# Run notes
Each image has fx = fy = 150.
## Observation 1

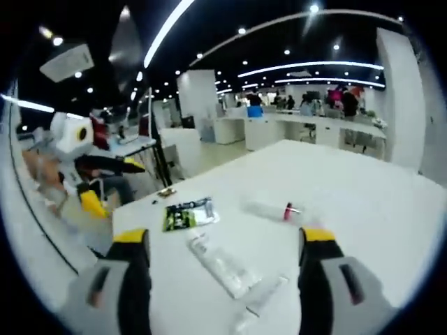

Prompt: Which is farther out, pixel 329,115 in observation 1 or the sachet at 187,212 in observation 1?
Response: Probably pixel 329,115 in observation 1.

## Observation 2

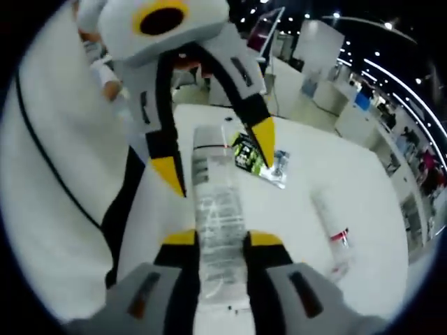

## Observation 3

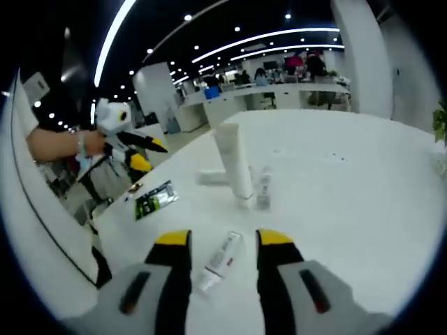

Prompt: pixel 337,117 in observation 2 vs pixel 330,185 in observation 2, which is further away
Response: Pixel 337,117 in observation 2 sits farther back.

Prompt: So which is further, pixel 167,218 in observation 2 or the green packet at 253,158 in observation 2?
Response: The green packet at 253,158 in observation 2 is the farther one.

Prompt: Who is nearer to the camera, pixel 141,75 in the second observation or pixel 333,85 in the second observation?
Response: Pixel 141,75 in the second observation is in front.

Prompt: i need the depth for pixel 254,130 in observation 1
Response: Its depth is about 9.3 feet.

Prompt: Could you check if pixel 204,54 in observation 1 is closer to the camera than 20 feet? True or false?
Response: True

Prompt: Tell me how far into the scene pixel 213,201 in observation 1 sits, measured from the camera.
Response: The depth is 1.5 feet.

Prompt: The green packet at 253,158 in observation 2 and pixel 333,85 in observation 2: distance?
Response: Around 11.1 feet, point to point.

